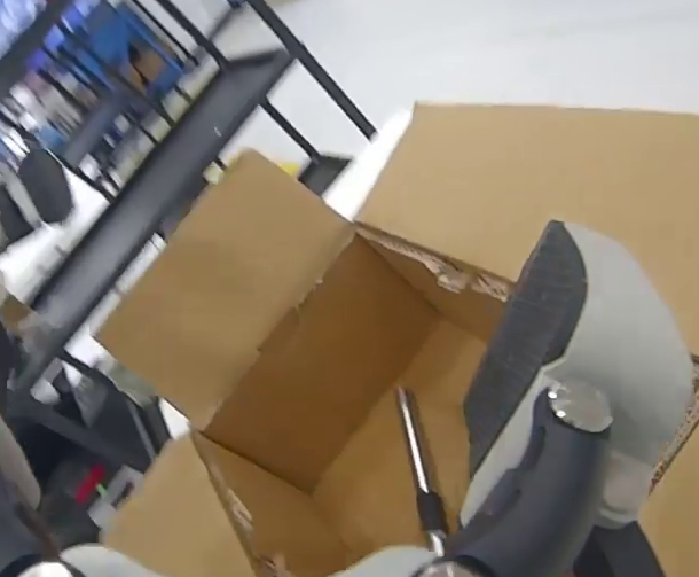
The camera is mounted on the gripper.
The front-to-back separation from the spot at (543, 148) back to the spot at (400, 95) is 169.9 cm.
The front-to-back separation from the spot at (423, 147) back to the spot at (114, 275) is 39.7 cm.
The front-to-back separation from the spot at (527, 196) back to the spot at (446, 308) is 15.3 cm.
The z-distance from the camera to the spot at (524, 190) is 36.6 cm.
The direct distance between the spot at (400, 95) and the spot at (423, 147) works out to 172.4 cm.
